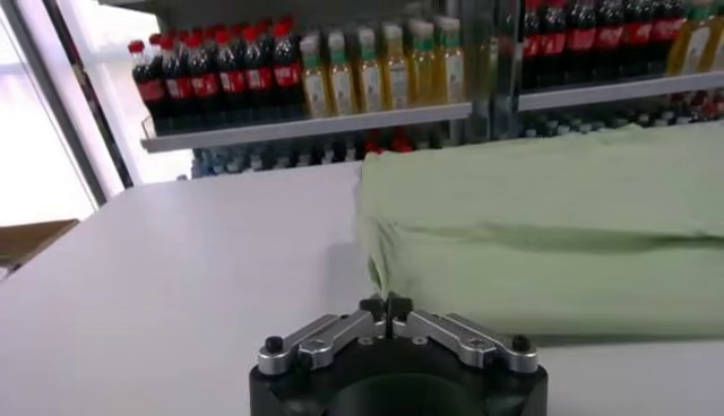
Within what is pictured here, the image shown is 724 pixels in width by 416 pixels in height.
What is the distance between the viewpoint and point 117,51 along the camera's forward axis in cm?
143.9

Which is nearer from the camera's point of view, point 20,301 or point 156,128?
point 20,301

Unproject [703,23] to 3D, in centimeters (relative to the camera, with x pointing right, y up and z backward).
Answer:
(84.9, 47.5, -92.6)

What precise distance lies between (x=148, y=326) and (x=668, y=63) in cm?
130.0

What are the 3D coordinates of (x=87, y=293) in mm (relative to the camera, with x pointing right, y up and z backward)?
(-228, -66, -307)

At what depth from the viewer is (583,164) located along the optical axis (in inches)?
16.35

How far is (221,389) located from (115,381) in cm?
7.1

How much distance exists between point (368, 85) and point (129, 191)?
0.65 meters

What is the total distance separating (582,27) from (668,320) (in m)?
0.95

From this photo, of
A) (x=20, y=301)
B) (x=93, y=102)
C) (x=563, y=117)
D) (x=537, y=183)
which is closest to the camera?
(x=20, y=301)

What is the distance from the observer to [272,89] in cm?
96.2

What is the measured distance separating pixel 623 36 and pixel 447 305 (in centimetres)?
104.4

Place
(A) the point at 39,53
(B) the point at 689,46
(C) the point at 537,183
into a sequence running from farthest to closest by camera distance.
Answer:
1. (A) the point at 39,53
2. (B) the point at 689,46
3. (C) the point at 537,183

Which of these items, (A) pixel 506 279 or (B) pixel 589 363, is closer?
(B) pixel 589 363

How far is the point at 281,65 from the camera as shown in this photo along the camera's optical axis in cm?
93.4

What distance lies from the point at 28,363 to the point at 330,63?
86.7cm

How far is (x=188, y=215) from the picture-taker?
1.345 feet

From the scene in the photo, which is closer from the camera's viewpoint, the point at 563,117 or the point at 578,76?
the point at 578,76

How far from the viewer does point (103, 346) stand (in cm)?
25.4

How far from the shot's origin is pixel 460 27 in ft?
3.06

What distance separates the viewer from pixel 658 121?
1.09 metres

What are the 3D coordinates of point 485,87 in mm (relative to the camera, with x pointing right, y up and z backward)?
(299, 305, -897)

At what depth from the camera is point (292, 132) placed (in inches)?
38.94
